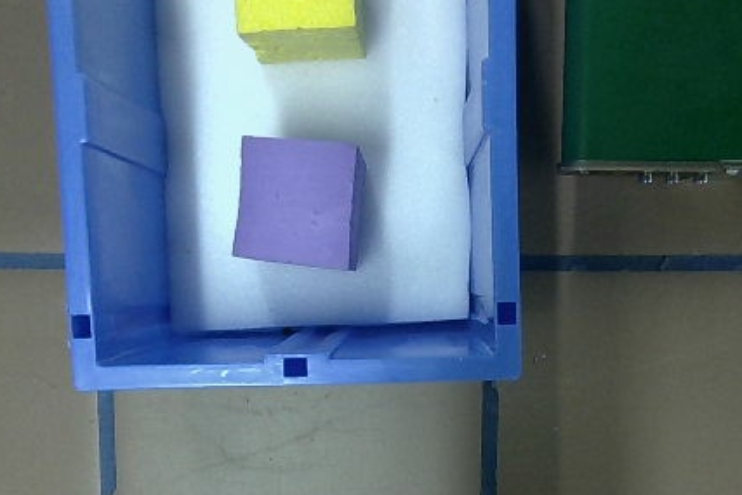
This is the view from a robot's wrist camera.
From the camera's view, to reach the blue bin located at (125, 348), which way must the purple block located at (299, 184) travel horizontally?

left

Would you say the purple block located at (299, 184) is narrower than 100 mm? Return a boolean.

true

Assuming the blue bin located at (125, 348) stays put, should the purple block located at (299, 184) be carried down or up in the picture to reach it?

down

